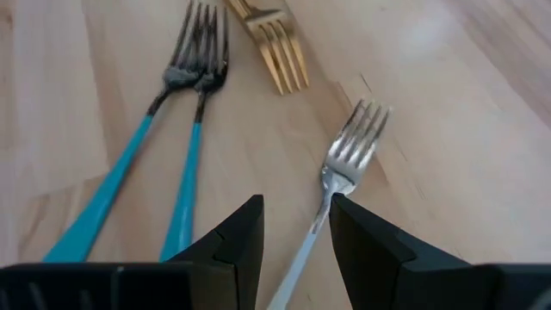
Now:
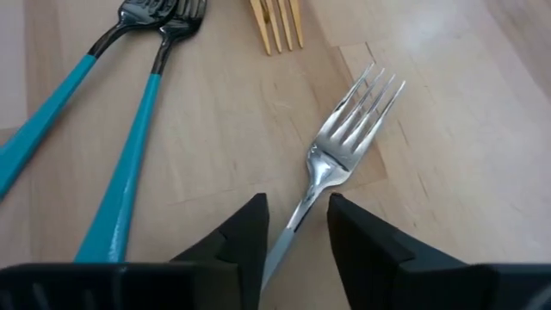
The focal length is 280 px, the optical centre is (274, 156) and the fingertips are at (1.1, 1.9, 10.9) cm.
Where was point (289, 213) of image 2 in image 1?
[310, 222]
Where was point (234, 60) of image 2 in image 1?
[255, 102]
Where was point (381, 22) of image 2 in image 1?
[371, 57]
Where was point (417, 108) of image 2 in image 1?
[407, 126]
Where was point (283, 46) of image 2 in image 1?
[293, 87]
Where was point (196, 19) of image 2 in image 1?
[221, 75]
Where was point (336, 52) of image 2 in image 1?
[336, 85]
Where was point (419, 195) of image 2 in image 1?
[417, 198]
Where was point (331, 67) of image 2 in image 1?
[333, 100]
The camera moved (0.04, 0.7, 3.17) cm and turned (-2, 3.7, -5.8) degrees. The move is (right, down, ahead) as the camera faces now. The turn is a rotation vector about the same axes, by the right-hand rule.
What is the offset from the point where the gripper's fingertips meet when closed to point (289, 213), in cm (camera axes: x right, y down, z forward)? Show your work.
Match in image 1: (310, 222)
Lens distortion: small
With the camera's turn undone = (310, 222) rotated by (2, -3.7, 5.8) degrees = (285, 214)
Shift in x = 285 − 289 = -4 px, too small to triangulate
Depth by eye ≈ 11.0 cm
Right of the camera = (x − centre x) × depth ÷ focal length = (289 − 274) × 11.0 ÷ 280 = 0.6 cm
Down from the camera = (y − centre y) × depth ÷ focal length = (213 − 156) × 11.0 ÷ 280 = 2.2 cm
From the fingertips = (right, down, depth) − fingertips = (0.6, 2.2, 11.0) − (1.1, 1.9, 10.9) = (-0.5, 0.3, 0.1) cm
Between the fingers? yes
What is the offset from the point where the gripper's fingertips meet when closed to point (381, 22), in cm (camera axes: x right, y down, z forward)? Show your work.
Match in image 1: (371, 57)
Lens distortion: small
With the camera's turn undone = (371, 57) rotated by (2, -3.7, 5.8) degrees = (362, 57)
Shift in y = 57 − 22 = 35 px
Pixels from centre = 57 − 156 = -99 px
Depth = (focal length × move down − pixels from centre × move ahead) ÷ shift = (280 × 0.7 − (-99) × 3.17) ÷ 35 = (196 − (-313.83)) ÷ 35 = 509.83 ÷ 35 = 14.6 cm
Right of the camera ≈ 5.7 cm
Down from the camera ≈ -7.1 cm
From the fingertips = (right, down, depth) − fingertips = (5.7, -7.1, 14.6) − (1.1, 1.9, 10.9) = (4.6, -9.0, 3.7) cm
Between the fingers? no
